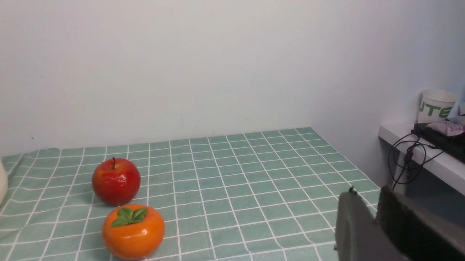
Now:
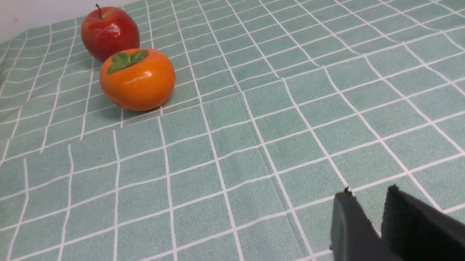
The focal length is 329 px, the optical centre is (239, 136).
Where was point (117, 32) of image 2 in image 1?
[124, 183]
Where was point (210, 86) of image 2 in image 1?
[190, 245]
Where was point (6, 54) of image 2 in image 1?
[14, 169]
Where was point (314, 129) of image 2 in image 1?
out of view
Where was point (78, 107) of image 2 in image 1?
[72, 242]
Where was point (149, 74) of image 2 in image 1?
[145, 233]
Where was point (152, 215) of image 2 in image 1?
out of view
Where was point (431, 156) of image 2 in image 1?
out of view
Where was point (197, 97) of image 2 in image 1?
[178, 254]
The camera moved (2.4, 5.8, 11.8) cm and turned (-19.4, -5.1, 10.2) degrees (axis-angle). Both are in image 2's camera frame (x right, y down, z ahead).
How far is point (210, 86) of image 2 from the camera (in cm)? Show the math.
Match in image 1: (190, 245)
Lens distortion: small
With the camera's turn undone = (190, 245) rotated by (19.4, 5.1, -10.2) degrees = (231, 134)
Disparity in y = 134 − 86 = 48 px
Pixels from centre = 134 − 136 = -2 px
Depth = (focal length × move down − pixels from centre × move ahead) ÷ disparity = (329 × 5.8 − (-2) × 11.8) ÷ 48 = (1908.2 − (-23.6)) ÷ 48 = 1931.8 ÷ 48 = 40.2 cm
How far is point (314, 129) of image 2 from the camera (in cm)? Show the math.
Match in image 1: out of view, so can't triangulate
Depth by eye ≈ 31.1 cm
